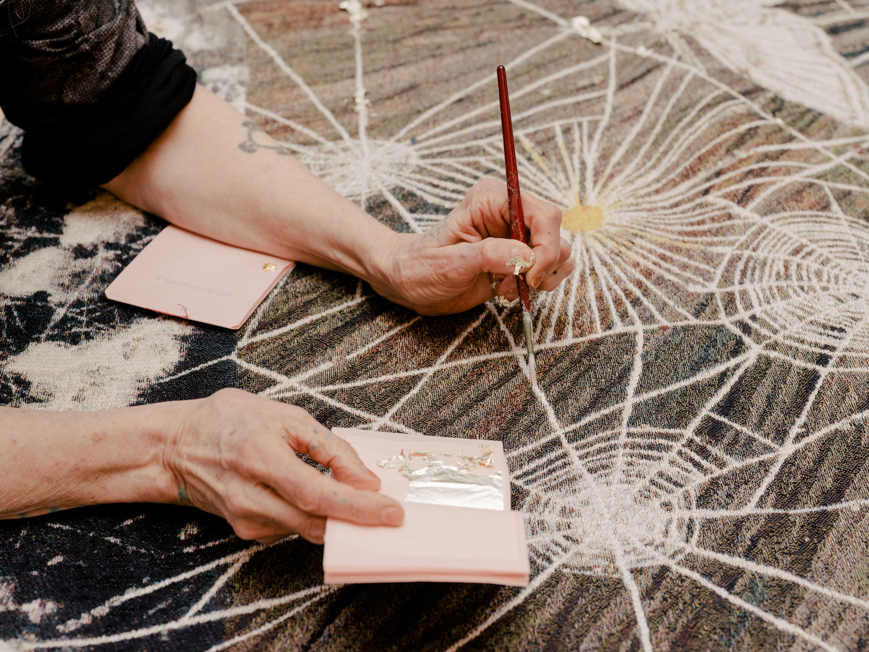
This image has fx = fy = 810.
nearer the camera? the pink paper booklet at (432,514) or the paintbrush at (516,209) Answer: pink paper booklet
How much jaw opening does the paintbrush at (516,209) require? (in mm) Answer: 6
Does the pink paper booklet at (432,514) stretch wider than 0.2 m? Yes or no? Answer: No
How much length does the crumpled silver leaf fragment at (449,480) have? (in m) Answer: 0.066
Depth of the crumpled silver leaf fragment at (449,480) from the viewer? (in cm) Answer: 41.7
